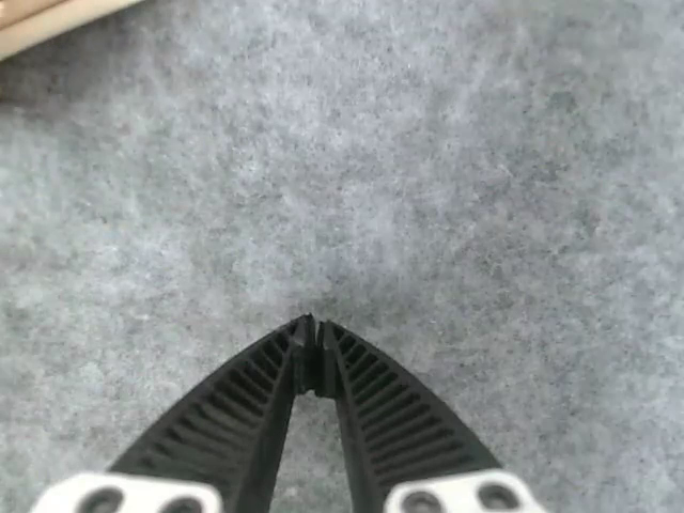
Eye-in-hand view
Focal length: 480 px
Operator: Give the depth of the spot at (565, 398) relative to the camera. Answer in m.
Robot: roughly 0.13 meters
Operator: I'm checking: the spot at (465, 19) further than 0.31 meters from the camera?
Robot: no
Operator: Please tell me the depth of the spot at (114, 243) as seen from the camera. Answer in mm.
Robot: roughly 124 millimeters
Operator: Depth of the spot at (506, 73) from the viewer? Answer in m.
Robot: roughly 0.13 meters
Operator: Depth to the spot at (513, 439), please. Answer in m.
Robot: roughly 0.13 meters
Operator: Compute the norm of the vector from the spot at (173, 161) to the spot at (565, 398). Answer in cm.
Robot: roughly 12 centimeters
